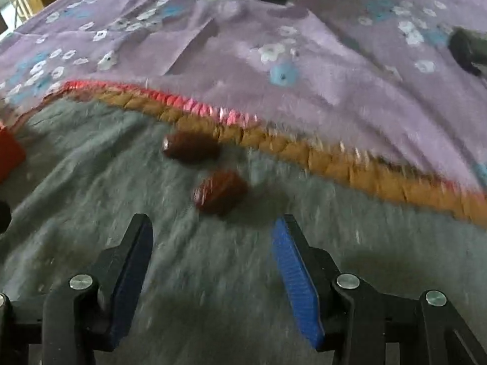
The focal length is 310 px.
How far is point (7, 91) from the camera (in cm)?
30.4
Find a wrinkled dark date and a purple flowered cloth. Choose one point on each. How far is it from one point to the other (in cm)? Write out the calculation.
Wrinkled dark date: at (223, 189), depth ≈ 14.9 cm
Purple flowered cloth: at (353, 63), depth ≈ 19.4 cm
Difference in the image plane ≈ 12.3 cm
Depth difference = 19.4 - 14.9 = 4.5 cm
Distance = sqrt(difference in the image plane^2 + depth difference^2) = sqrt(12.3^2 + 4.5^2) = 13.1 cm
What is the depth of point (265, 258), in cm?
13.5
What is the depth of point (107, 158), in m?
0.188
